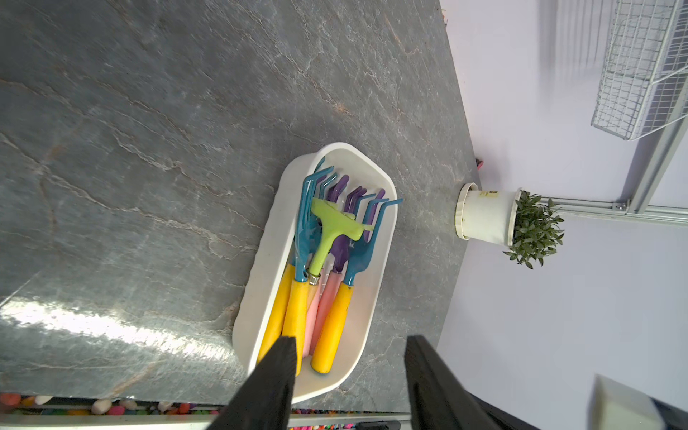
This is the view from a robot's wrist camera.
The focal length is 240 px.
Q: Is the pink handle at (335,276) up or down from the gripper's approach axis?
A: down
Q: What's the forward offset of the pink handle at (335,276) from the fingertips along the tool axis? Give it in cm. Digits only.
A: 18
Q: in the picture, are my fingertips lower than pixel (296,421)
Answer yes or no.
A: no
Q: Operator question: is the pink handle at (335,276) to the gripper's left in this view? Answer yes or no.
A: yes
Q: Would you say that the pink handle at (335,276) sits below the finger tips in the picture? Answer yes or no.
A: no
